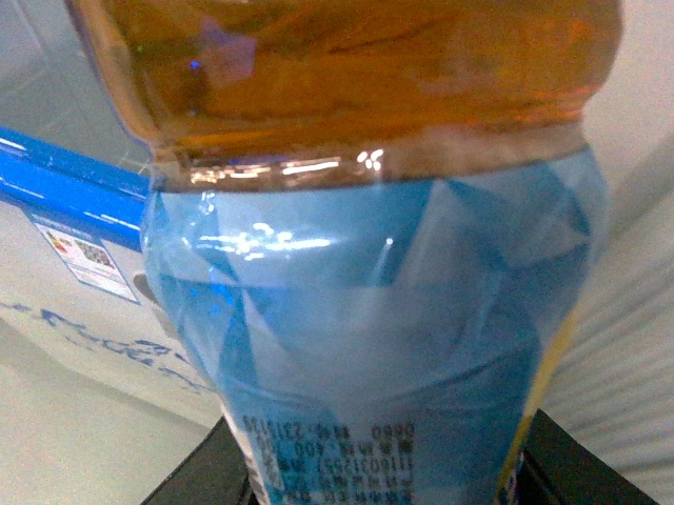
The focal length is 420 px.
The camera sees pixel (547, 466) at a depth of 0.066 m.
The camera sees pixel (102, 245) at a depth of 0.284 m.
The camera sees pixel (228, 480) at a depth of 0.062 m.
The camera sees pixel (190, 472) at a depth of 0.065 m.
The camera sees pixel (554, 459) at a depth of 0.067 m.
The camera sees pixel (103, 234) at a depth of 0.269 m.
